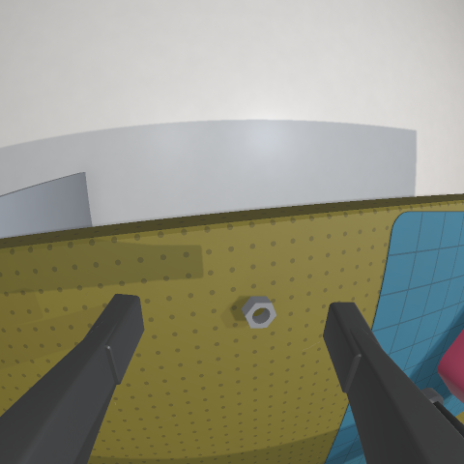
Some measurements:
closer to the fingers: the nut at (263, 316) or pixel (228, 422)
Return JSON. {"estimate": "nut at (263, 316)"}
How much does the wrist need to advance for the fingertips to be even with pixel (298, 421) in centimeters? Return JSON. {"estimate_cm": 5.6}
Which horizontal and vertical shift centers the end effector on pixel (298, 421) in centimeters? Return JSON. Positive means left and up. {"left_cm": -5.2, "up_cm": -14.8}
Please tell me the depth of pixel (18, 214) as seen from the camera. (in centimeters) Return JSON. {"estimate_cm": 37.0}
On which side, left or right, of the fingers is pixel (18, 214)? Return JSON. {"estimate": "left"}
